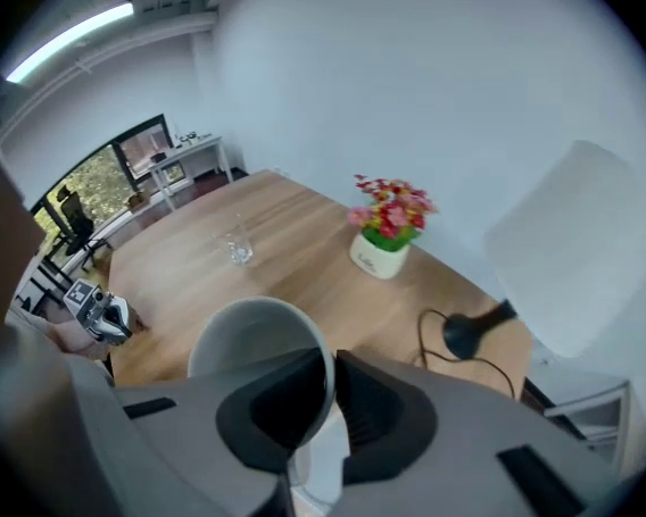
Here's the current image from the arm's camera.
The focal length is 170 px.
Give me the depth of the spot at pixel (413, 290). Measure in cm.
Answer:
34.3cm.
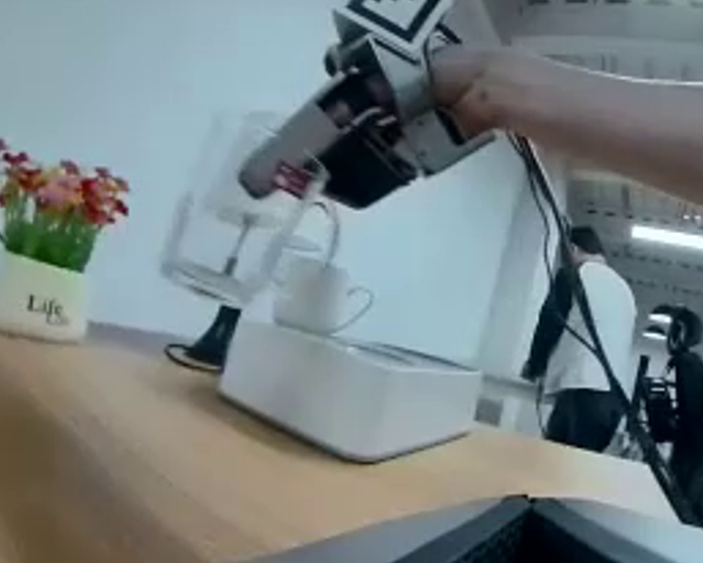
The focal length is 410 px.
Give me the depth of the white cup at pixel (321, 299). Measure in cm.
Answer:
41.8cm.
